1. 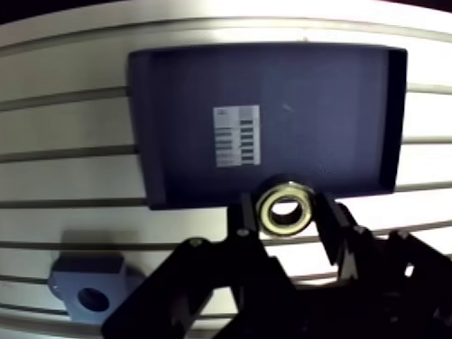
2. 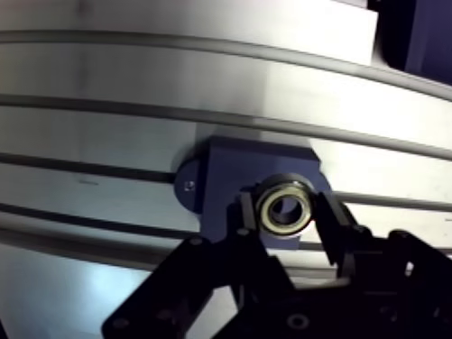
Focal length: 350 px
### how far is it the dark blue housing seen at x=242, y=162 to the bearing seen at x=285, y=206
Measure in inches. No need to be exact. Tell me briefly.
About 2 in, straight-line.

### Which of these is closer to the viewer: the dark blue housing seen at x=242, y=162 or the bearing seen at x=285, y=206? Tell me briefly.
Should be the bearing.

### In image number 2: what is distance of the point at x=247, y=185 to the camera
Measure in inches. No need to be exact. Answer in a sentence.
The camera is 9 in from the point at x=247, y=185.

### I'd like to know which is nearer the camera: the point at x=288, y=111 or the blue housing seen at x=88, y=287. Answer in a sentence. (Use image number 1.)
Pretty sure it's the point at x=288, y=111.

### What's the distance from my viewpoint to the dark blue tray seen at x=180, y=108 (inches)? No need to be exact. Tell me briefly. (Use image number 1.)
11 in or so.

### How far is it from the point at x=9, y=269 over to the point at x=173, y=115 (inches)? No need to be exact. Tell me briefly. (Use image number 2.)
Roughly 9 in.

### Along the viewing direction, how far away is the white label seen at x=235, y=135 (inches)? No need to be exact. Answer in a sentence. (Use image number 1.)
The depth is 11 in.

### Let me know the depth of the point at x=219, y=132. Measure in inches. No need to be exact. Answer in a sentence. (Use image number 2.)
I'd say 10 in.

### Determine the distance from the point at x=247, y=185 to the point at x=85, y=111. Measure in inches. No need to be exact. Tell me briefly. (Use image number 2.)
~5 in

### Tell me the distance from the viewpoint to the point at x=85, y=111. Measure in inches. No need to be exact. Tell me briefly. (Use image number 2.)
Approximately 9 in.

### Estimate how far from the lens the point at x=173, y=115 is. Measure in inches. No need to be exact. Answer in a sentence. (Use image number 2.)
It's roughly 10 in from the lens.

